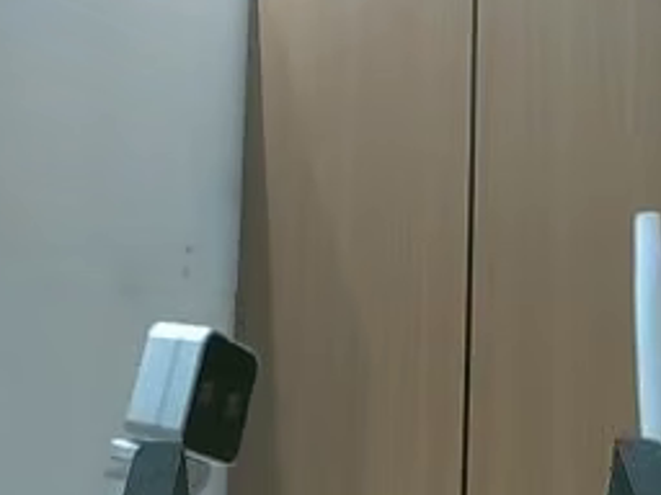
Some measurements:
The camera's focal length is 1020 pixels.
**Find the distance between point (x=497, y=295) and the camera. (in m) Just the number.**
0.651

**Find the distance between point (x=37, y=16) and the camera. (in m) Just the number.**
0.956

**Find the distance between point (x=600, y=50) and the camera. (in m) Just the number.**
0.584

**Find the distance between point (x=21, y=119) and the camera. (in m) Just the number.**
0.941

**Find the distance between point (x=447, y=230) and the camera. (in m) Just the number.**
0.703

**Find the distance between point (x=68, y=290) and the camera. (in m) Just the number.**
0.946

